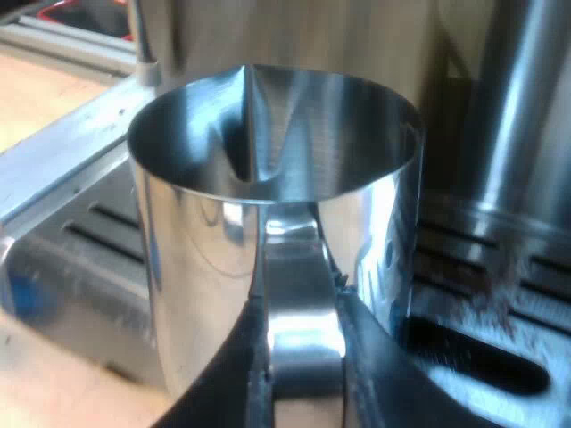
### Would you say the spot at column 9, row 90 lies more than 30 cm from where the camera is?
yes

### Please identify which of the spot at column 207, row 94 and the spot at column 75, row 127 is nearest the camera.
the spot at column 207, row 94

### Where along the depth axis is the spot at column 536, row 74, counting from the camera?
21.0 cm

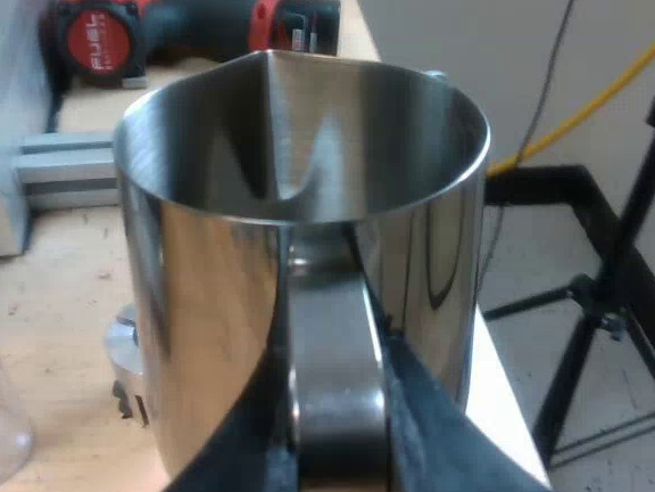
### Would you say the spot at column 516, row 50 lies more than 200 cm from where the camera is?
no

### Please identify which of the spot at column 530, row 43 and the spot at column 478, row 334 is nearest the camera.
the spot at column 478, row 334

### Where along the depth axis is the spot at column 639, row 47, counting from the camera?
116.4 cm

